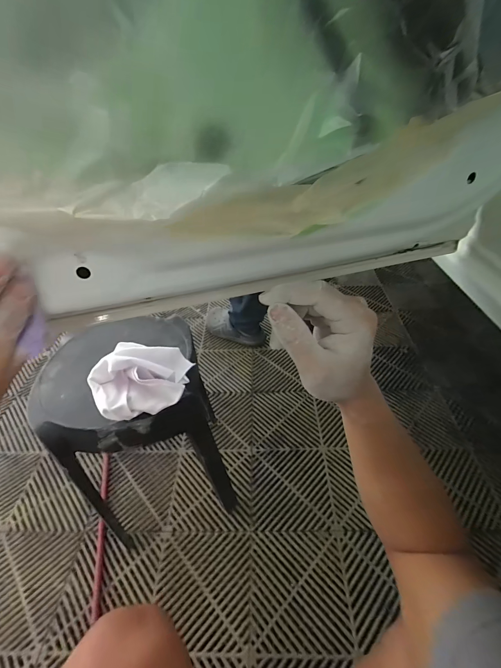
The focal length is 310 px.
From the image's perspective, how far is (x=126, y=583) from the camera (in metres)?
0.660

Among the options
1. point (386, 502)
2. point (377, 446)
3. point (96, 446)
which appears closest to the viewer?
point (377, 446)

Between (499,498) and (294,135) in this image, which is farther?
(499,498)

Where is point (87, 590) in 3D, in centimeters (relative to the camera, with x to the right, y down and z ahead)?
(-34.9, 55.0, 65.4)

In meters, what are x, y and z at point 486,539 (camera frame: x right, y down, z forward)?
(0.535, 0.466, 0.692)

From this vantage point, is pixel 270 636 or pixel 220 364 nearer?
pixel 270 636

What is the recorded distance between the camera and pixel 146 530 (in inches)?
28.94

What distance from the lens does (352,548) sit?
2.246 feet

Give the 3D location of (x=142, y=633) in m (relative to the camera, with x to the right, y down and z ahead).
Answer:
(-0.094, 0.260, 0.265)

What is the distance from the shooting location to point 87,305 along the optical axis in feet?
0.675

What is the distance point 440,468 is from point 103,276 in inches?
36.41

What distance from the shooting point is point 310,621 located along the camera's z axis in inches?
23.73

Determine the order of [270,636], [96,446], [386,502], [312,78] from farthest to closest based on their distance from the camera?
1. [270,636]
2. [96,446]
3. [386,502]
4. [312,78]

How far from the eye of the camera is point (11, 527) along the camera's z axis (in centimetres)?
75.7

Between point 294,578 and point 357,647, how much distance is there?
14.8 cm

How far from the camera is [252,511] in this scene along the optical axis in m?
0.759

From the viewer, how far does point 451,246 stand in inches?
15.30

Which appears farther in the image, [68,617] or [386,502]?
[68,617]

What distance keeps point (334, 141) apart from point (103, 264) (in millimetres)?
152

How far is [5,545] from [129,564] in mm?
315

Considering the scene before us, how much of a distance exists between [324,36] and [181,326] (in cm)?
49.2

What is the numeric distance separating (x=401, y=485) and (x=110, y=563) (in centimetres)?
71.1

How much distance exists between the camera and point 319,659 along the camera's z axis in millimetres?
565
